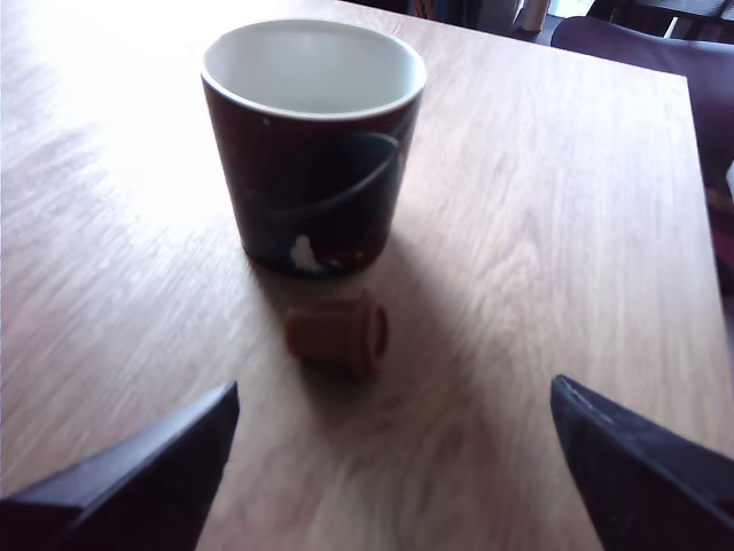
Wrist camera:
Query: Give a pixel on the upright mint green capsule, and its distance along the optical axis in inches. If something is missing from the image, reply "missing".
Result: missing
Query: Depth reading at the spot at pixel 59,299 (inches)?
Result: 8.0 in
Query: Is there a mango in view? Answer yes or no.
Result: no
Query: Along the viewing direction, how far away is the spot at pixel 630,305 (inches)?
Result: 9.0 in
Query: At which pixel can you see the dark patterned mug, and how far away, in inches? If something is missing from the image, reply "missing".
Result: 312,144, 6.7 in
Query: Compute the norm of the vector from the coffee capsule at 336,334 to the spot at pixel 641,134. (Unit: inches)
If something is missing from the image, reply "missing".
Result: 10.7 in
